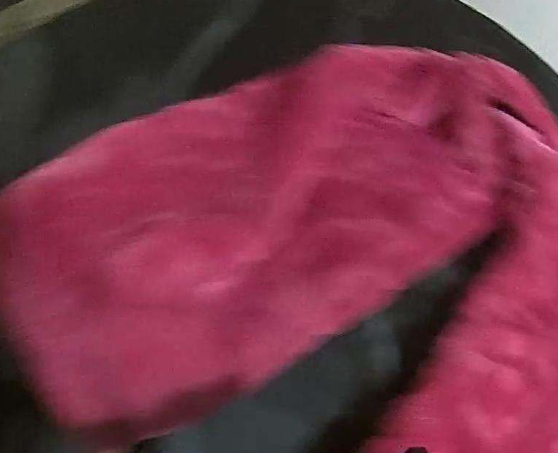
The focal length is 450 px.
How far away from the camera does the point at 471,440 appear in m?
0.189

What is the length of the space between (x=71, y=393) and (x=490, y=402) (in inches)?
8.00

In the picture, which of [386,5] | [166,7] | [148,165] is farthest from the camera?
[386,5]

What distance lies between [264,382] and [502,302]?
150 mm

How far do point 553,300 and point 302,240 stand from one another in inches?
6.85

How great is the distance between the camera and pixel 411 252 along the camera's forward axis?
0.242m

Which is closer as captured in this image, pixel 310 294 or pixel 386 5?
pixel 310 294

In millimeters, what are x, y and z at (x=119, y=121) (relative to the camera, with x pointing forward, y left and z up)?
(245, 89, 64)

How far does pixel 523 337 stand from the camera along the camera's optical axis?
233mm

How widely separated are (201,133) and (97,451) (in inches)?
6.41

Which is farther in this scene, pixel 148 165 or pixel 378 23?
pixel 378 23

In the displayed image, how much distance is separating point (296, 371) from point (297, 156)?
0.112 metres

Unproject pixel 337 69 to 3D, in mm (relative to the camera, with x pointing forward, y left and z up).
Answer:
(265, -34, 98)

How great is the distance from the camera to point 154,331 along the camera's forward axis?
0.180 meters

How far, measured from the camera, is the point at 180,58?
285 millimetres

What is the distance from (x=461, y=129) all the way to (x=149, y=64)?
8.18 inches

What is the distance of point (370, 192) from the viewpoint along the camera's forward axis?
25.1 centimetres

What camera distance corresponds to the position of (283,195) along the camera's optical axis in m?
0.231

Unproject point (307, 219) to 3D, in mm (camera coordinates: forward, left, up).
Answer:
(231, -15, 3)

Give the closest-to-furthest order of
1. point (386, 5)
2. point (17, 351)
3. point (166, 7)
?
point (17, 351), point (166, 7), point (386, 5)

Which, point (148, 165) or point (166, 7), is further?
point (166, 7)

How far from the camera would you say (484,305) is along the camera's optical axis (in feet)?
0.780

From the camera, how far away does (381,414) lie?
0.200 meters
